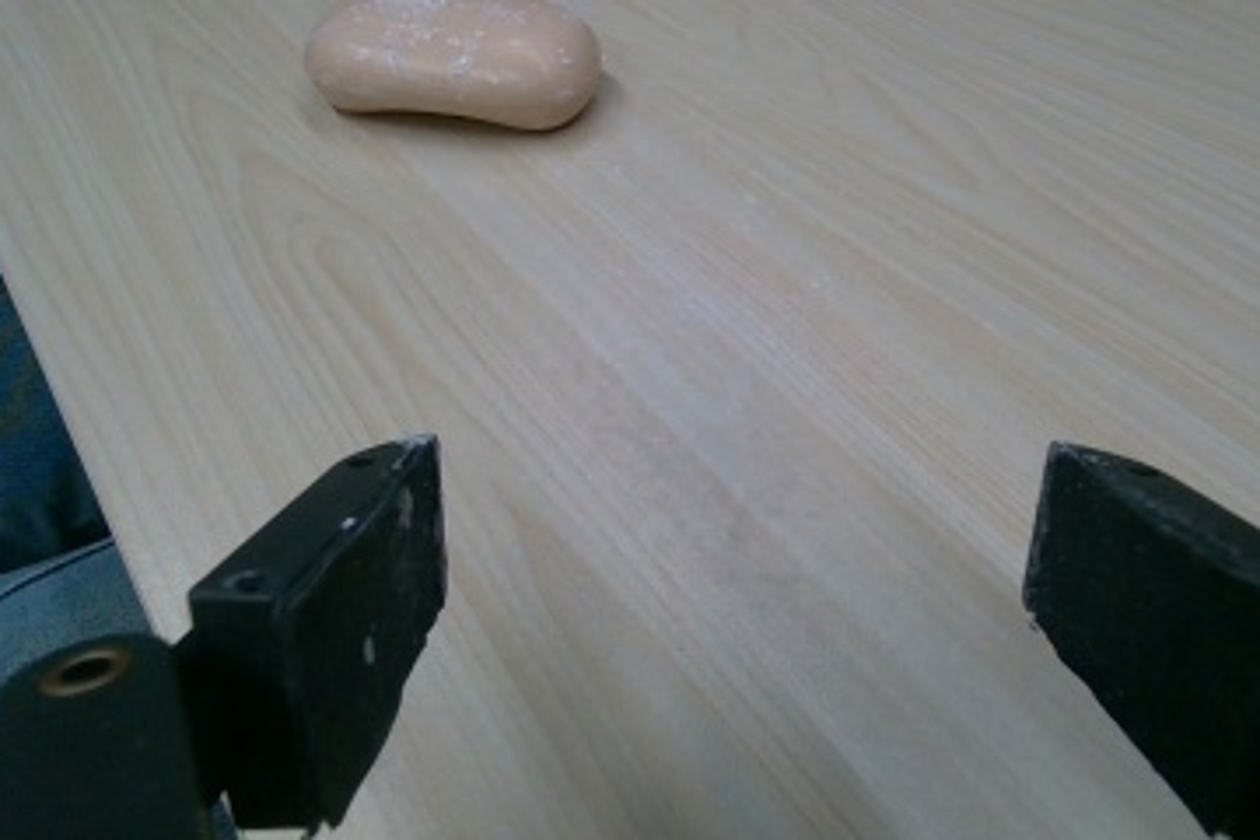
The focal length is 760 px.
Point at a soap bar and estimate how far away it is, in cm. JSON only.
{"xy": [484, 61], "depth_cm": 22.3}
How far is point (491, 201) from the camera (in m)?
0.220
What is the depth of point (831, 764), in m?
0.132
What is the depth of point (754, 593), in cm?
15.1
